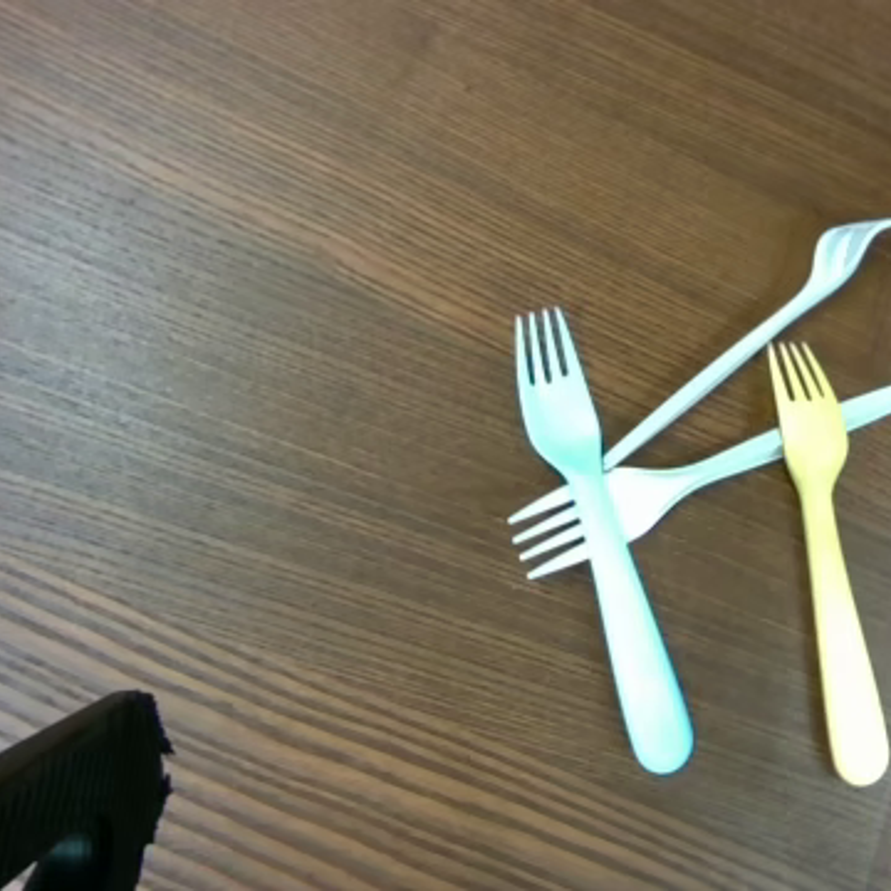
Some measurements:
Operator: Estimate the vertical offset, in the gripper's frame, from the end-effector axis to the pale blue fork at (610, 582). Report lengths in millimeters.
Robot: In the gripper frame, the vertical correction needed to align with the pale blue fork at (610, 582) is 85 mm down.
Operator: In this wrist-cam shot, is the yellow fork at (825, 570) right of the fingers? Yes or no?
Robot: yes
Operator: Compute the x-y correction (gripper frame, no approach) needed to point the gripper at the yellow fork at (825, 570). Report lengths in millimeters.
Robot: In gripper coordinates, pointing the fingers straight at the yellow fork at (825, 570) calls for a shift of 99 mm right and 94 mm down.
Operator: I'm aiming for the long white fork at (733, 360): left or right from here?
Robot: The long white fork at (733, 360)? right.
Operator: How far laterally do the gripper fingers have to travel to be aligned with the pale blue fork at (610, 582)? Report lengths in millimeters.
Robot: Close to 20 mm right.
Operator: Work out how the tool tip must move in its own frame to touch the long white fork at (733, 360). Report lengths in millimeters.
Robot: Move 66 mm right, 27 mm down and 203 mm forward.
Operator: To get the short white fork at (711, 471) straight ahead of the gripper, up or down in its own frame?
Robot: Go down.
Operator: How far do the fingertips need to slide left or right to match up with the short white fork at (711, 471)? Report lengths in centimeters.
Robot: Roughly 5.6 cm right.
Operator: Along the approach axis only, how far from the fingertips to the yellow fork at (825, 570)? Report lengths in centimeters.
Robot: Approx. 16.8 cm.
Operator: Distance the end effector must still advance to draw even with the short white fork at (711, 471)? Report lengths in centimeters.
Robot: Still 17.6 cm.
